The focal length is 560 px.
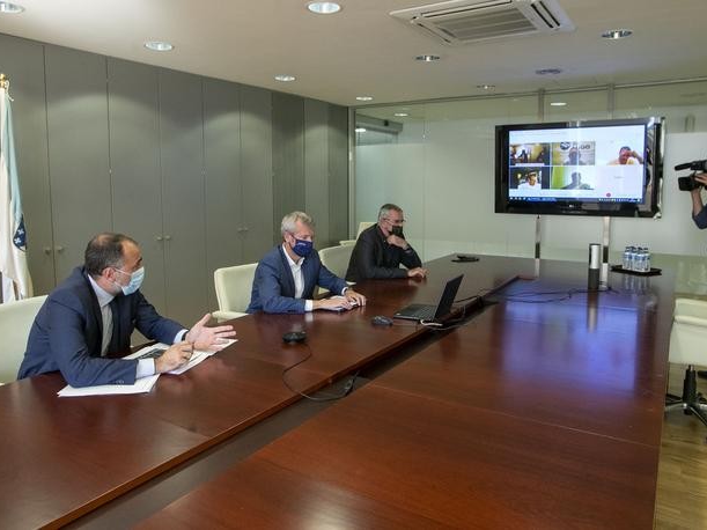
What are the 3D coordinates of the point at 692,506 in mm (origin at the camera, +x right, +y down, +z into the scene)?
(1551, 1104, 2509)

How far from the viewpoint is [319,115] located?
7126mm

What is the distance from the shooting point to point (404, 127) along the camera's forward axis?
723 centimetres

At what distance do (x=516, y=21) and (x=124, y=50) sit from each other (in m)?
3.05

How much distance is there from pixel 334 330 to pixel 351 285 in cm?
122

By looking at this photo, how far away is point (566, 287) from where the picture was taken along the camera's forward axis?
3618 millimetres

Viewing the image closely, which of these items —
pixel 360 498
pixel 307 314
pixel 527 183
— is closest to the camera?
pixel 360 498

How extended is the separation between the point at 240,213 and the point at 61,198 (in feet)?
6.28

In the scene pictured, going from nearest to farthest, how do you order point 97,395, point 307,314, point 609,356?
point 97,395 < point 609,356 < point 307,314

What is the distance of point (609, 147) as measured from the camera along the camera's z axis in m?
4.71

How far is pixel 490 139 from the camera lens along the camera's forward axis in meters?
6.52

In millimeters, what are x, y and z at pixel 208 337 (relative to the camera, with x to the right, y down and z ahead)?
(-556, 278, 2190)

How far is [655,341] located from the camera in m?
2.36

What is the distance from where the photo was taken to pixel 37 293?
4496mm

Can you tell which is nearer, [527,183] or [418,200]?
[527,183]

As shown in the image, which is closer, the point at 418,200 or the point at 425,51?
the point at 425,51

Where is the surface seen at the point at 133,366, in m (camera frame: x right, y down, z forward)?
(-0.71, 0.33, 1.86)

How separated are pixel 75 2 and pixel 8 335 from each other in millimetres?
2119

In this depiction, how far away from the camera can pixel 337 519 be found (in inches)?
43.9

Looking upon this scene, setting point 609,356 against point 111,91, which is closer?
point 609,356

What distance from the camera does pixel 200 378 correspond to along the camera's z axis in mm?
1901

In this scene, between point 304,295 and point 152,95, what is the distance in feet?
9.62

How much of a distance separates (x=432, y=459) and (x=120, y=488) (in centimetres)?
70
